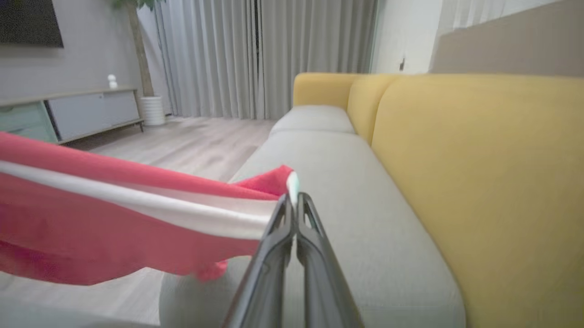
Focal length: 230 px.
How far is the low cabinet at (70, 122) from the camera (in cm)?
175.7
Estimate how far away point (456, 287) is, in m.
0.388
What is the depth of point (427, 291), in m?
0.372
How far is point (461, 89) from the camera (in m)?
0.558
